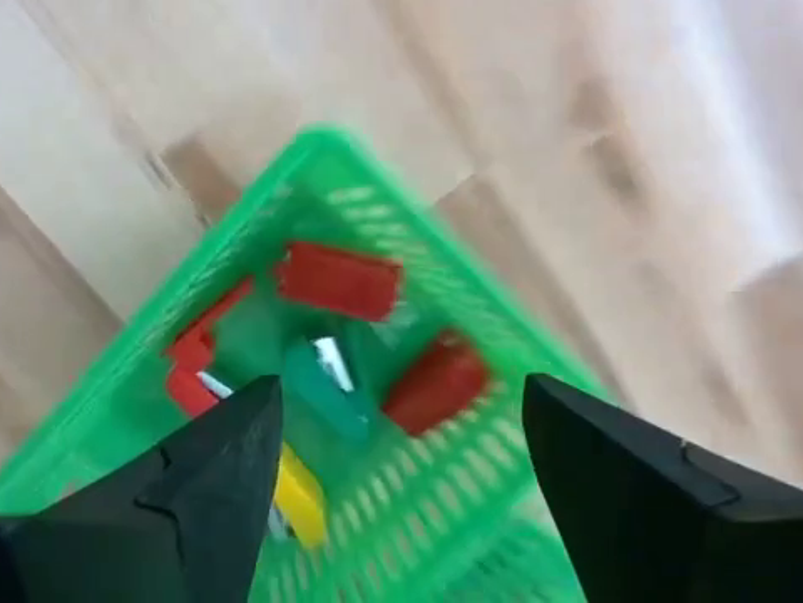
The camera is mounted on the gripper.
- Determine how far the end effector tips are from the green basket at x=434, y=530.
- 7.7 cm from the fingertips.
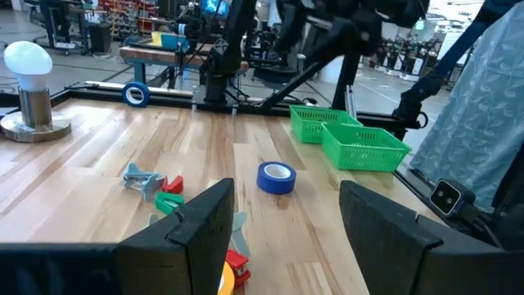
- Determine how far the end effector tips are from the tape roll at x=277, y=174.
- 33.2 cm from the fingertips.
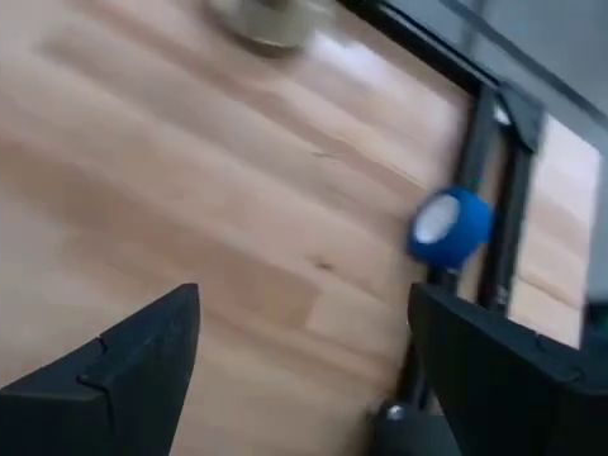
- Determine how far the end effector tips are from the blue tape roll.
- 24.2 cm from the fingertips.
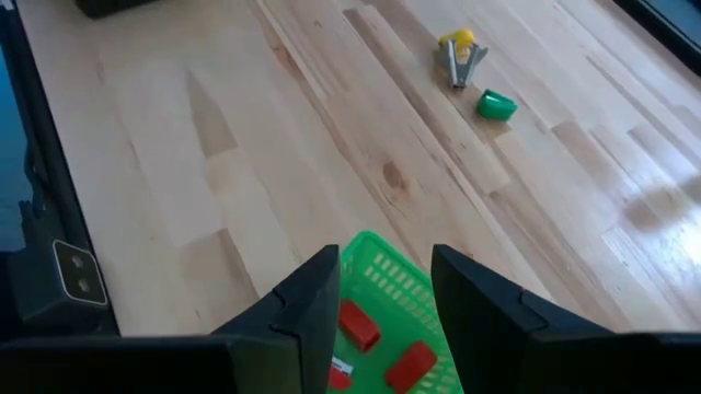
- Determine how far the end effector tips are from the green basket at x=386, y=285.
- 17.3 cm from the fingertips.
